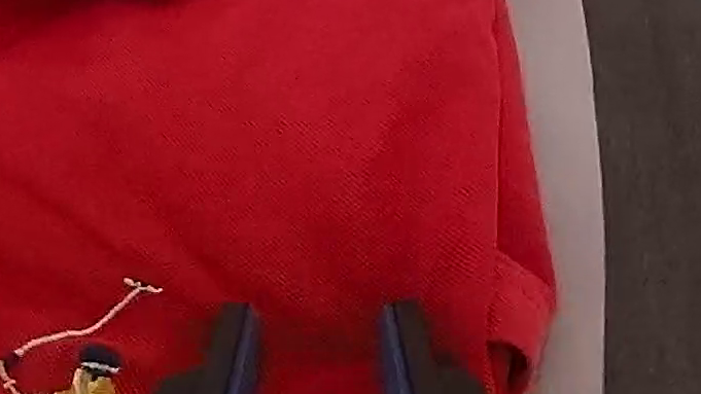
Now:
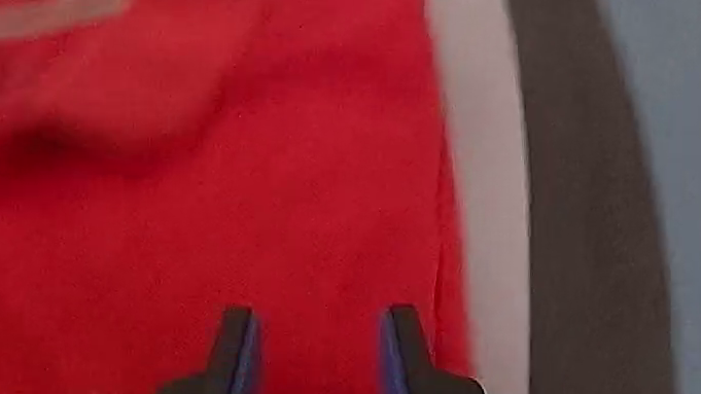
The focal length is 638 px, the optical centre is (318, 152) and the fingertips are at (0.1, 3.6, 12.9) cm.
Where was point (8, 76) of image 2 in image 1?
out of view
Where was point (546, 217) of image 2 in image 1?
[609, 66]
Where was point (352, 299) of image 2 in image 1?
[404, 146]
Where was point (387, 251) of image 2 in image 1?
[441, 94]
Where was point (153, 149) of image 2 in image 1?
out of view
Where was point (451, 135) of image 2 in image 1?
out of view
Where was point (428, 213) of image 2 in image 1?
[485, 44]
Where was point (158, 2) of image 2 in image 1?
out of view
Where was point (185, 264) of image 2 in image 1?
[212, 112]
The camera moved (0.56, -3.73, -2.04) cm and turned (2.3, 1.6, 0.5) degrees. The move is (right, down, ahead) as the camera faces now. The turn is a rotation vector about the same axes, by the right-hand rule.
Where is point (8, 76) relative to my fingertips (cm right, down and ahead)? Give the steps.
Match in image 1: out of view, so can't triangulate
Depth by eye ~ 22.9 cm
Right of the camera ~ -12.2 cm
Down from the camera ~ -3.0 cm
From the fingertips = (right, down, depth) - fingertips = (-12.2, -3.0, 22.9) - (0.1, 3.6, 12.9) = (-12.3, -6.6, 10.0) cm
Would closing now pinch that exact spot? no
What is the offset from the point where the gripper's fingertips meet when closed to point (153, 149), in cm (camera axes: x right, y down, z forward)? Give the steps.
Match in image 1: out of view, so can't triangulate
Depth by eye ~ 19.0 cm
Right of the camera = (x - centre x) * depth / focal length = (153 - 318) * 19.0 / 638 = -4.9 cm
Down from the camera = (y - centre y) * depth / focal length = (149 - 152) * 19.0 / 638 = -0.1 cm
From the fingertips = (right, down, depth) - fingertips = (-4.9, -0.1, 19.0) - (0.1, 3.6, 12.9) = (-5.0, -3.7, 6.1) cm
Would closing now pinch that exact spot? no
